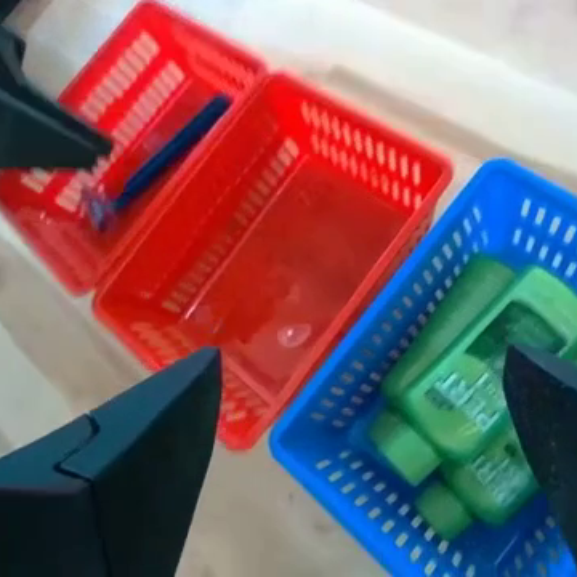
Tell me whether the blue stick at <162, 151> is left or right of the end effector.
left
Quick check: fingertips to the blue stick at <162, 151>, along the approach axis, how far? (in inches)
9.8 in
